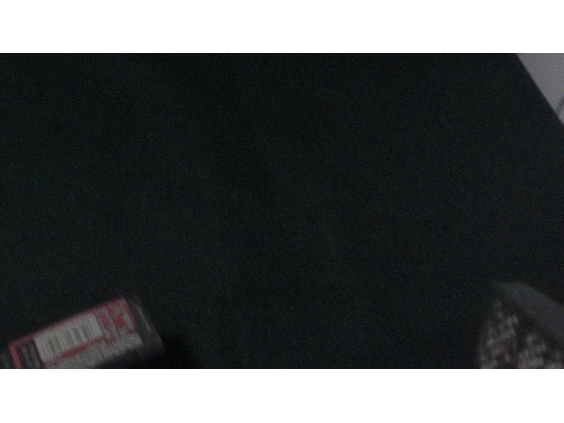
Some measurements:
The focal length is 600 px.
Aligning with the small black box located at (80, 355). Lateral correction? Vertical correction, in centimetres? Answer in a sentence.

Centering the claw on the small black box located at (80, 355) means moving it 6.7cm to the left and 14.9cm down.

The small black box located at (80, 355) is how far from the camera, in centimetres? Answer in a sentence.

From where the picture was taken, the small black box located at (80, 355) is about 32.4cm away.

